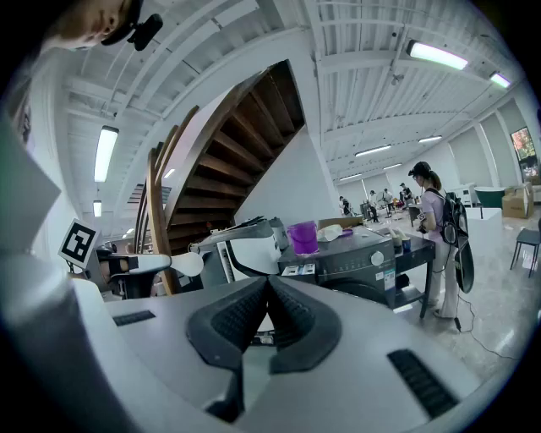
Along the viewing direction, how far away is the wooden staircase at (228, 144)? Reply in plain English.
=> That's 1.25 metres.
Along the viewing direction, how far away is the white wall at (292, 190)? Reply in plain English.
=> That's 2.04 metres.
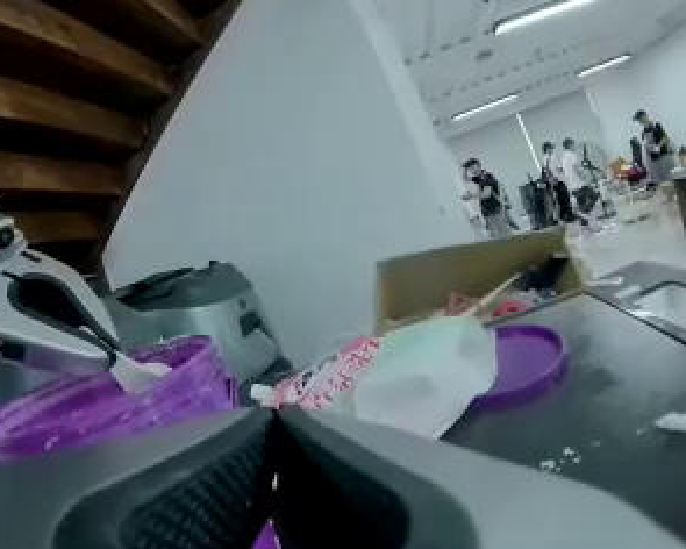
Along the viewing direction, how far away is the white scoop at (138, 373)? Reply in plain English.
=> That's 0.23 metres.
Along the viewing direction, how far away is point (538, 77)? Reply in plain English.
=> That's 3.92 metres.
